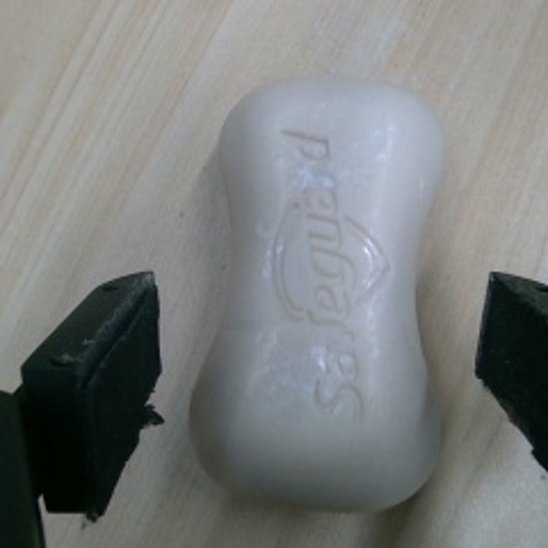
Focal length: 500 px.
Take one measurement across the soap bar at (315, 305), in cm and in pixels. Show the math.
Actual span ≈ 9.0 cm
Edges: (314, 507), (317, 78)
Apparent span = √((317 − 314)² + (507 − 78)²) = 429 px
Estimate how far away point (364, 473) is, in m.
0.093
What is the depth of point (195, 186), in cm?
13.5
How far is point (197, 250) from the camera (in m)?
0.132
